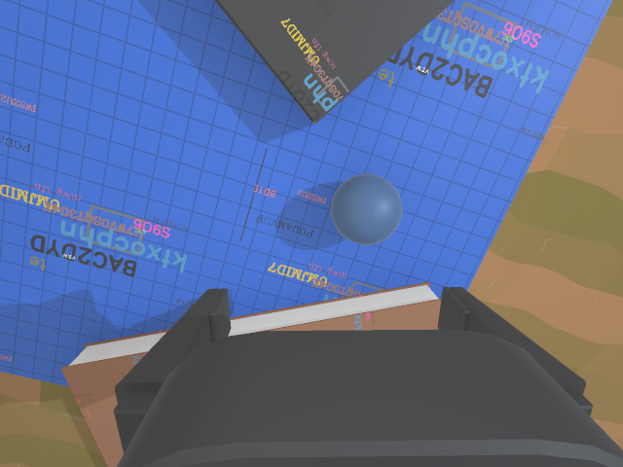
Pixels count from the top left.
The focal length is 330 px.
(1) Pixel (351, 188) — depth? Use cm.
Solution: From the viewpoint of this photo, pixel (351, 188) is 17.5 cm away.
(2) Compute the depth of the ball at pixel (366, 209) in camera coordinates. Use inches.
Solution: The camera sees the ball at pixel (366, 209) at a depth of 6.7 in.
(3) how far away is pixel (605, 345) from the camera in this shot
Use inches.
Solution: In camera coordinates, pixel (605, 345) has a depth of 9.7 in.
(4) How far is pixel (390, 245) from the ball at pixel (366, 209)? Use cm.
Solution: Straight-line distance, pixel (390, 245) to the ball at pixel (366, 209): 5.7 cm.
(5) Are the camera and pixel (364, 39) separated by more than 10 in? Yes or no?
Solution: No
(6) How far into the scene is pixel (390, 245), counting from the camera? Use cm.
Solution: Seen from the camera, pixel (390, 245) lies at a depth of 21.7 cm.
